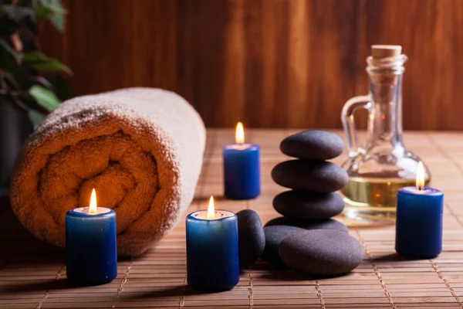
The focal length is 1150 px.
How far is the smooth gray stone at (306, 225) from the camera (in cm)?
106.9
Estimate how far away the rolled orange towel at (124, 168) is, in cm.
103.0
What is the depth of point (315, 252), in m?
0.964
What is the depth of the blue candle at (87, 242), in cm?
95.6
